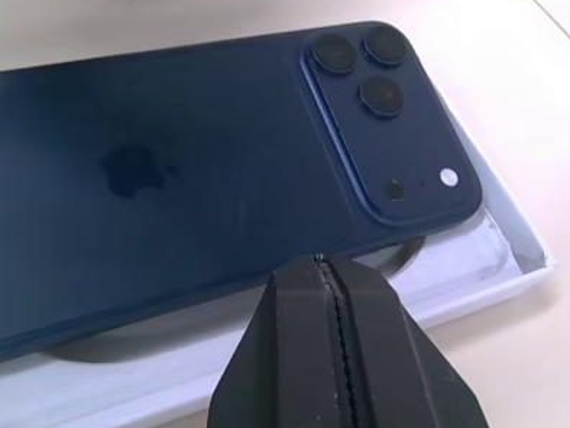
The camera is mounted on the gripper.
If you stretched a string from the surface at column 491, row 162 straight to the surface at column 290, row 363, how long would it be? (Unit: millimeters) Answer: around 174mm
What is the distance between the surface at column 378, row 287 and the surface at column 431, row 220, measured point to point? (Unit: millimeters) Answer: around 101mm
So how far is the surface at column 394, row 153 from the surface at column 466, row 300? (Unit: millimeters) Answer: around 50mm
